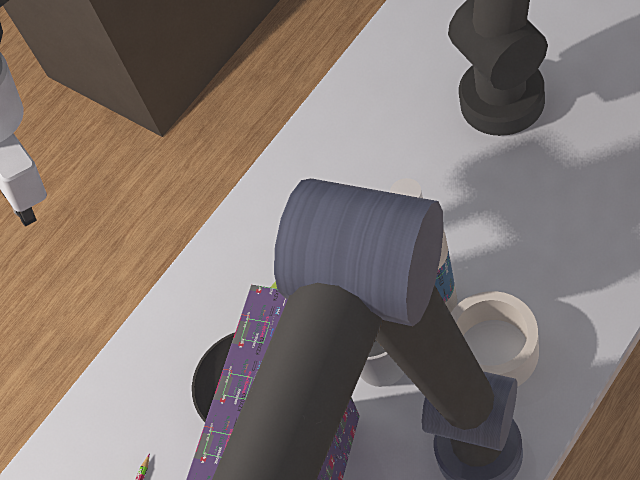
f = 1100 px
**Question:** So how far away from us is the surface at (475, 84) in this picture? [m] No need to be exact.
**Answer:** It's 1.3 m away.

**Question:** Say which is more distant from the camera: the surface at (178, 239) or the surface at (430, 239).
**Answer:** Looks like the surface at (178, 239).

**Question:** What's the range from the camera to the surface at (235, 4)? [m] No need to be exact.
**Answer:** The camera is 2.3 m from the surface at (235, 4).

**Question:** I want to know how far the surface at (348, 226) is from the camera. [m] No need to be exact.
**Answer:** I'd estimate 0.6 m.

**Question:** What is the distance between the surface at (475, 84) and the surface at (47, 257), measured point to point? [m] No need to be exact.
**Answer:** ~1.1 m

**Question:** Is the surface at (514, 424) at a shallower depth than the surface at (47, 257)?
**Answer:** Yes

